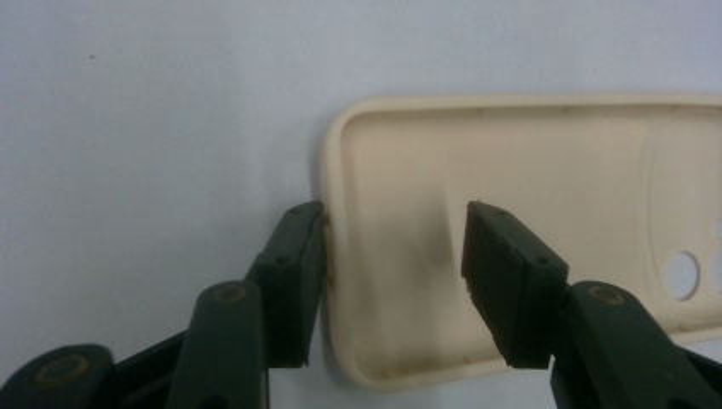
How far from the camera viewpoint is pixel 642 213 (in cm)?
13.8

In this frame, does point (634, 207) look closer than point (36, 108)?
No

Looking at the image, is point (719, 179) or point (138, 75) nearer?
point (138, 75)

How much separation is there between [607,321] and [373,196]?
0.07 metres

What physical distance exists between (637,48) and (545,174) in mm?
62

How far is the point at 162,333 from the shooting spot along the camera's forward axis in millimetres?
103

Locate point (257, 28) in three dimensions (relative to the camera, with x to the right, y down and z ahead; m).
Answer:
(-0.029, -0.050, 0.105)

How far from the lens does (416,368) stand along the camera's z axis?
118 millimetres

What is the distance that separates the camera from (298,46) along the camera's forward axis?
0.11m

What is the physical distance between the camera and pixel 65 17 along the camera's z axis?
0.09m

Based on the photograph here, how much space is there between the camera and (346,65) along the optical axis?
0.11 metres

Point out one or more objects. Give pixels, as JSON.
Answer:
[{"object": "beige phone case", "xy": [545, 230]}]

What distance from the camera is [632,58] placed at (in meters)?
0.14

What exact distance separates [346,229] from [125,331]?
67 millimetres

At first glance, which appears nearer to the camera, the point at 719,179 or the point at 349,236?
the point at 349,236

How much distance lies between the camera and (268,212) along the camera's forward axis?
0.354 ft

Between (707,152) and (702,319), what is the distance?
6.6 centimetres

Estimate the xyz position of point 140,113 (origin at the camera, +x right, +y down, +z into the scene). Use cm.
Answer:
(-5.9, -2.4, 9.9)
